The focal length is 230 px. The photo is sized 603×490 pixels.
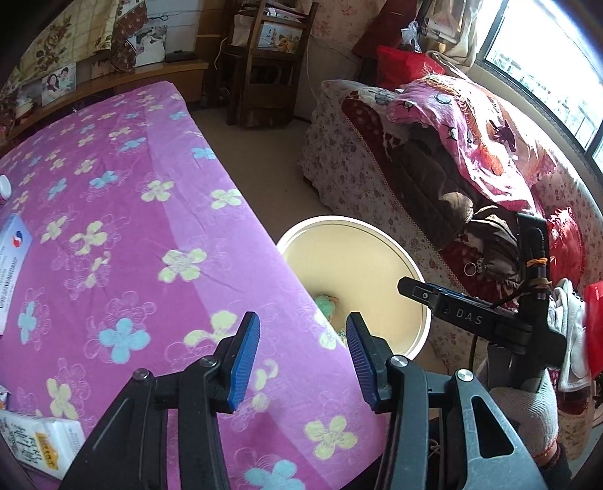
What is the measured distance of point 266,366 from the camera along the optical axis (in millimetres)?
151

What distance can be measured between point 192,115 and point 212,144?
465 millimetres

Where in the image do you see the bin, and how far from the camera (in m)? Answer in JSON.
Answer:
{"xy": [415, 271], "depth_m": 0.368}

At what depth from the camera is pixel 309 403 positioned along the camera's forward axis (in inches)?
5.61

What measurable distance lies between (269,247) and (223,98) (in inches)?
63.66

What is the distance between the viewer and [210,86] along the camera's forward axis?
117.4 cm

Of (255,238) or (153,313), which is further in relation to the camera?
(255,238)

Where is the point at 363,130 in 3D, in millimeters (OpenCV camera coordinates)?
(182, -376, 586)

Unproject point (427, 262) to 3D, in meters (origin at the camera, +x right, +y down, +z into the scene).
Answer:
(0.352, 0.009, 0.575)

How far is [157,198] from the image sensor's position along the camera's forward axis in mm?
208

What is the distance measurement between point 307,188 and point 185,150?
30.22 inches

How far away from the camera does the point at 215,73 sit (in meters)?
1.110

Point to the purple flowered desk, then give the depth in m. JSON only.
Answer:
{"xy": [113, 234], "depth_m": 0.170}

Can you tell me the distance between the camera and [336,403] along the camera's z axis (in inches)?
5.77

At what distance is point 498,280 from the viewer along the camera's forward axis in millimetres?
402

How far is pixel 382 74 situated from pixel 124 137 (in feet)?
3.077

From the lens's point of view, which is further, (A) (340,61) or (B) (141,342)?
(A) (340,61)

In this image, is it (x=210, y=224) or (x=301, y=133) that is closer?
(x=210, y=224)

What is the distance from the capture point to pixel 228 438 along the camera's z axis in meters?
0.113

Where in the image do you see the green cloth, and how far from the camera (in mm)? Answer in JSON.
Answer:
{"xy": [326, 303], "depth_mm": 516}
